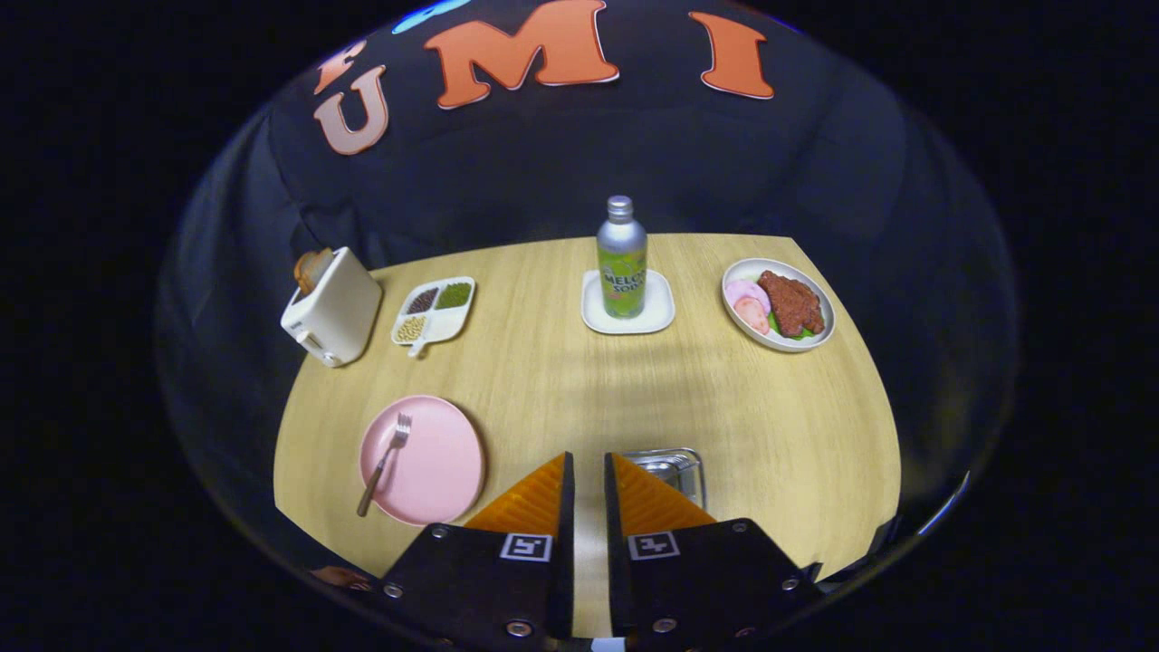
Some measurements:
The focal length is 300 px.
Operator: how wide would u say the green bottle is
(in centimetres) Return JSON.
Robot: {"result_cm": 5.8}
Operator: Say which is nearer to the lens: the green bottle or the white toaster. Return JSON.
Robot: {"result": "green bottle"}
